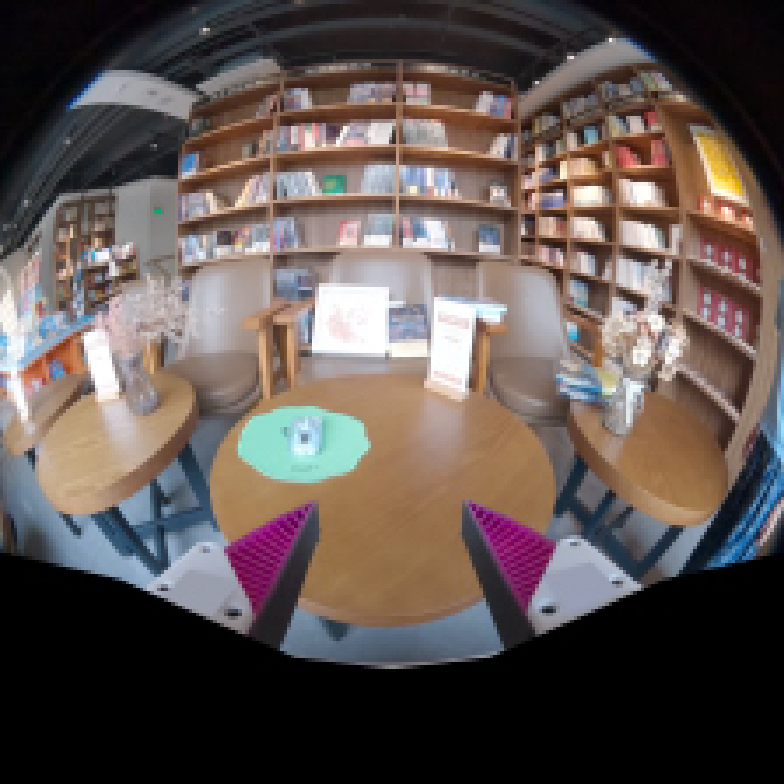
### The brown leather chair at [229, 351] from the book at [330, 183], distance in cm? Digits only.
144.6

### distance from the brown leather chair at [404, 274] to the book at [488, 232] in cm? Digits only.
119.7

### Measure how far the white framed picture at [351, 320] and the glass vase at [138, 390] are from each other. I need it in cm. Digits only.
84.4

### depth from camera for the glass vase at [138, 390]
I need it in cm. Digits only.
53.1

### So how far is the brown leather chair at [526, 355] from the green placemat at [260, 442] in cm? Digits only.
115.7

